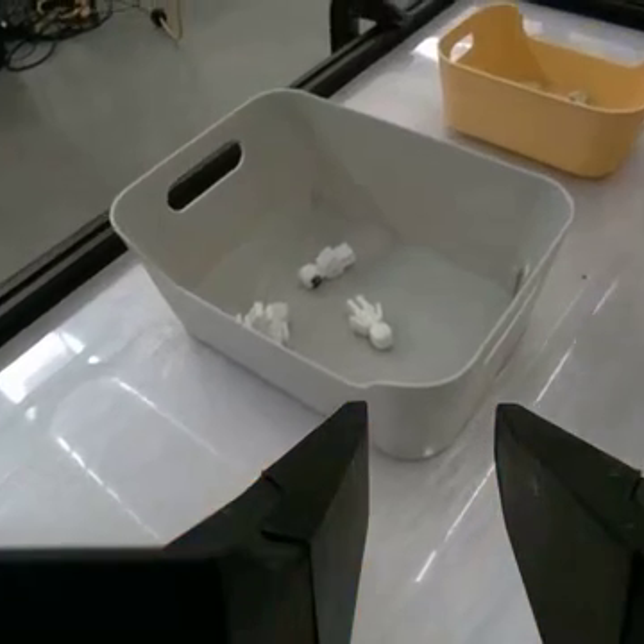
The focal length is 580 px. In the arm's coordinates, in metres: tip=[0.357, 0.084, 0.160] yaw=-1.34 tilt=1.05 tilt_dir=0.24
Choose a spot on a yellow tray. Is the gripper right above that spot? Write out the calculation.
Yellow tray: pixel (528, 126)
Where the gripper would land: (412, 634)
Offset right in the picture ≈ 0.085 m
Offset up in the picture ≈ 0.297 m
Picture right, in the arm's axes = (cos(yaw), sin(yaw)) = (cos(-1.34), sin(-1.34)) = (0.229, -0.973)
Picture up, in the arm's axes = (-sin(yaw), cos(yaw)) = (0.973, 0.229)
Move = offset right × picture right + offset up × picture up = 0.085 × (0.229, -0.973) + 0.297 × (0.973, 0.229) = (0.308, -0.015) m
Goal = tip + move = (0.357, 0.084) + (0.308, -0.015) = (0.665, 0.069) m
Length of the move = √(0.308² + (-0.015)²) = 0.308 m
Lined up (within 0.02 m)? 0.308 ≥ 0.02, so no
